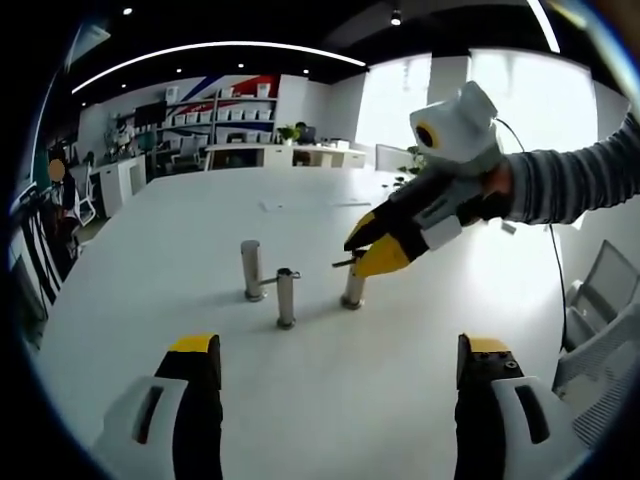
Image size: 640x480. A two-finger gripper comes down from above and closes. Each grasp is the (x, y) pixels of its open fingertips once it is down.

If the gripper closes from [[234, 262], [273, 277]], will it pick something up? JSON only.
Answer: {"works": true}

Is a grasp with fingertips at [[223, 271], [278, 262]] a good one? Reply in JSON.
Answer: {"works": true}

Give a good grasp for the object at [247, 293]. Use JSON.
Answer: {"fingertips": [[233, 272], [271, 268]]}

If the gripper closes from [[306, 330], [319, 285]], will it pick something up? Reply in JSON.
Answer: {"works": false, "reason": "slips"}

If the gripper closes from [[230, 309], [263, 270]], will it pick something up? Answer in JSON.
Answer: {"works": false, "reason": "misses"}

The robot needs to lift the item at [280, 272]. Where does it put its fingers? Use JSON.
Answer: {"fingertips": [[250, 295], [313, 303]]}

